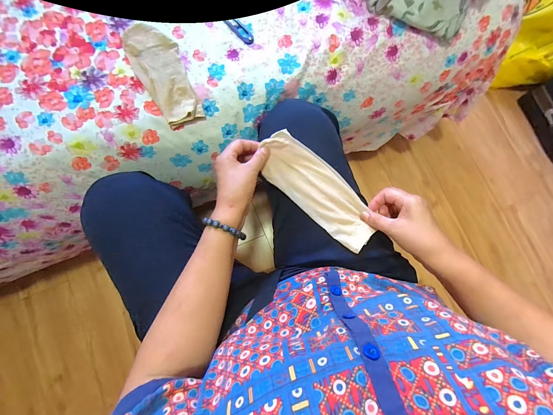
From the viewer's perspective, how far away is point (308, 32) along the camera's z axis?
0.427 meters

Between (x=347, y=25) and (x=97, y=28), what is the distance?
424 millimetres

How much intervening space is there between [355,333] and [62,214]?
542 mm

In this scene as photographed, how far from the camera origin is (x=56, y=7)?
1.323ft

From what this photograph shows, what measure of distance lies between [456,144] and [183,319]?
1.104 meters

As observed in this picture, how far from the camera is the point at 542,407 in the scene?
0.515ft

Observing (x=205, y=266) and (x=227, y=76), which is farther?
(x=227, y=76)

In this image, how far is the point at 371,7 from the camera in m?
0.437

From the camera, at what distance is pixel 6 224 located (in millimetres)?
427

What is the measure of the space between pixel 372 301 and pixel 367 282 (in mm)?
67

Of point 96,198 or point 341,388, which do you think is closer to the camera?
point 341,388

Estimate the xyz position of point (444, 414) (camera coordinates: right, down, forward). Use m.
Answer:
(0.114, 0.141, 0.168)

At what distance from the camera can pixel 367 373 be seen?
7.66 inches

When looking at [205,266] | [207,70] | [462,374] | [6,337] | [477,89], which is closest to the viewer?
[462,374]

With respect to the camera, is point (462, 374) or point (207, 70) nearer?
point (462, 374)

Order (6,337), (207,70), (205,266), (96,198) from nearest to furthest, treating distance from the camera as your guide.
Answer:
(205,266) < (96,198) < (207,70) < (6,337)

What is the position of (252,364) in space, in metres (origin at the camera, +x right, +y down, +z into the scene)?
(-0.022, 0.139, 0.218)

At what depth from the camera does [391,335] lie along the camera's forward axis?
218mm

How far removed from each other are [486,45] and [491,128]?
59.4 centimetres

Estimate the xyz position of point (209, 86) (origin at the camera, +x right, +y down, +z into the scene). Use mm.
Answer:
(-116, -208, 424)

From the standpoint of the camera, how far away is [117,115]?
40.5 centimetres

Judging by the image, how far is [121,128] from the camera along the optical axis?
16.05 inches

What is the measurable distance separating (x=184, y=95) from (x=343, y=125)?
0.342 meters
